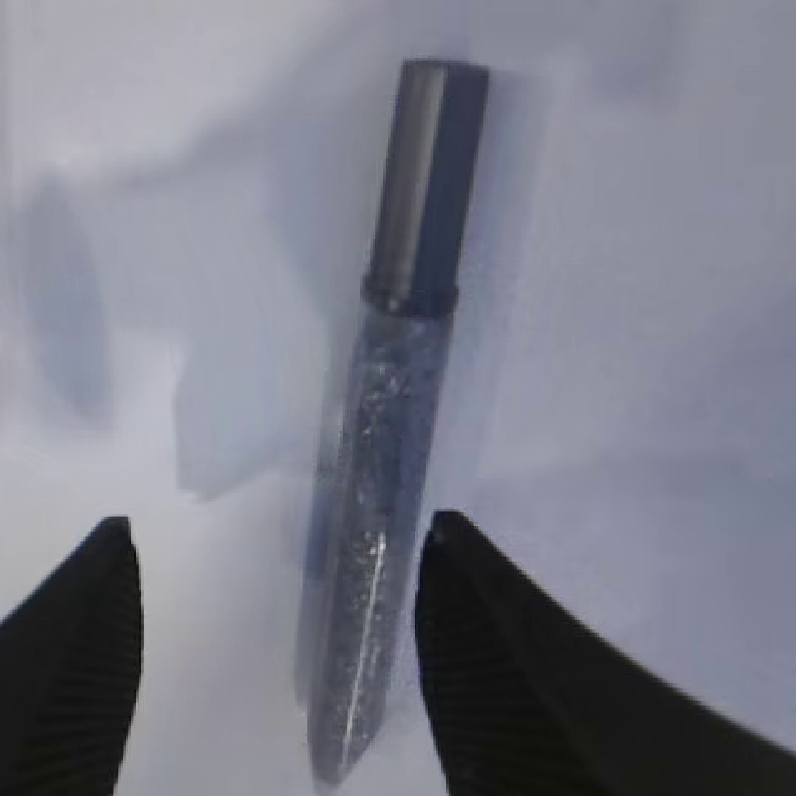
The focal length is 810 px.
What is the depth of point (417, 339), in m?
0.114
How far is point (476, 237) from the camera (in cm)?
12.2
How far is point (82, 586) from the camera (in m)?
0.094
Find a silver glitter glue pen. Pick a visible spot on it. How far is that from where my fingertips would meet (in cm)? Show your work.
Where the fingertips would meet: at (275, 538), depth ≈ 12.1 cm
Silver glitter glue pen: at (410, 281), depth ≈ 11.2 cm
Forward = object depth - fingertip depth = 11.2 - 12.1 = -0.9 cm
Right of the fingertips ≈ 1.9 cm
Down from the fingertips ≈ -3.7 cm
Total distance = sqrt(forward^2 + right^2 + down^2) = sqrt((-0.9)^2 + 1.9^2 + (-3.7)^2) = 4.3 cm
